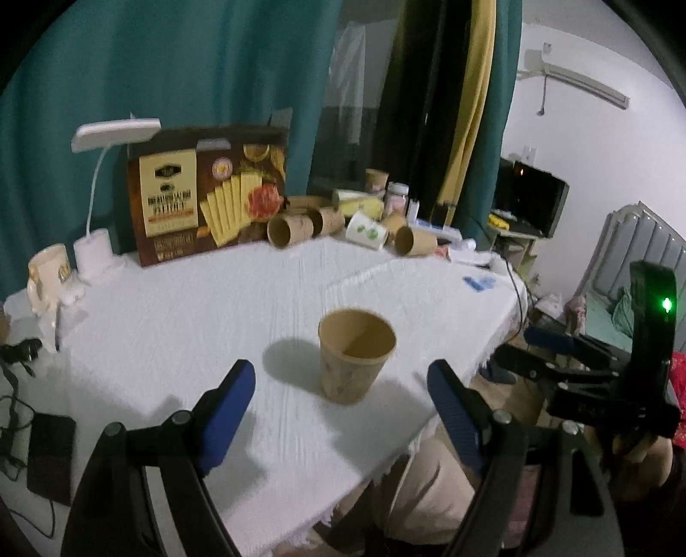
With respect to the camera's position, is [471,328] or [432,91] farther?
[432,91]

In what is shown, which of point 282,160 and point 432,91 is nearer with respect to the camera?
point 282,160

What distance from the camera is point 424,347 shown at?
355 millimetres

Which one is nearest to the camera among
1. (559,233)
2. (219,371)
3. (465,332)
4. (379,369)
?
(379,369)

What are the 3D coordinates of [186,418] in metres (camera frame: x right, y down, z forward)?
(-0.052, 0.042, 0.070)

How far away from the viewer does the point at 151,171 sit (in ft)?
1.10

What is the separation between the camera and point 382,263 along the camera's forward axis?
1.812ft

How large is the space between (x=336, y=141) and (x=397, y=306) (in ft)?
3.68

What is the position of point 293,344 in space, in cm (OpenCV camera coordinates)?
(-5.9, 6.6, 32.7)

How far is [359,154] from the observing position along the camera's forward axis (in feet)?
4.31

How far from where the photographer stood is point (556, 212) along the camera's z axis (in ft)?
4.26

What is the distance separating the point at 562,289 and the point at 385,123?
6.132 feet

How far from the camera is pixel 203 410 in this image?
77 mm

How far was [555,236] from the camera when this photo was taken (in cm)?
151.6

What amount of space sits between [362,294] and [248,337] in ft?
0.67

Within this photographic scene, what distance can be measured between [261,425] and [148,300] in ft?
0.92

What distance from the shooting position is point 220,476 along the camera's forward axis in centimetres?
17.1

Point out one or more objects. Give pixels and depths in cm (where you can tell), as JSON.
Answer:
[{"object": "white tablecloth", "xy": [193, 317], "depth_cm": 33.2}, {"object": "brown paper cup", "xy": [355, 357]}]
